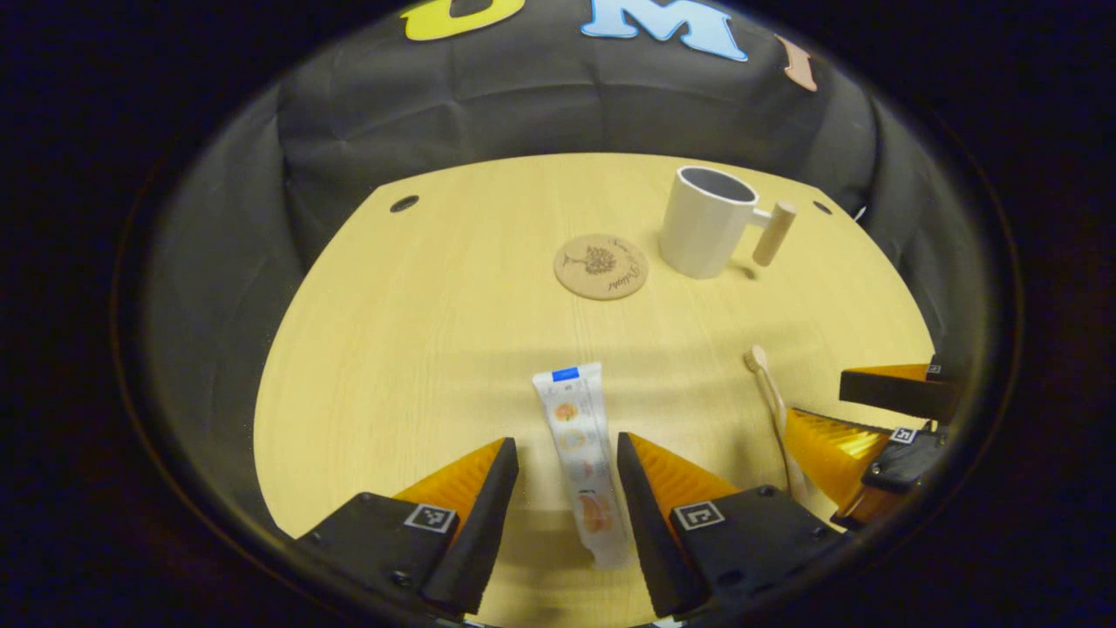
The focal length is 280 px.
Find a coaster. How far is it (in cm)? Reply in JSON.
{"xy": [598, 260], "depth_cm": 27.9}
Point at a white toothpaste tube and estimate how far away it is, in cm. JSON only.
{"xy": [571, 393], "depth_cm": 18.4}
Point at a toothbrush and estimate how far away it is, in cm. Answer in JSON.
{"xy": [757, 356], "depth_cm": 18.8}
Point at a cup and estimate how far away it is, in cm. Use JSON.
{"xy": [711, 206], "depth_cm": 19.3}
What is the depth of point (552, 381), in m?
0.191
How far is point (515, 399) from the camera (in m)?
0.196
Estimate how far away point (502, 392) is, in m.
0.201
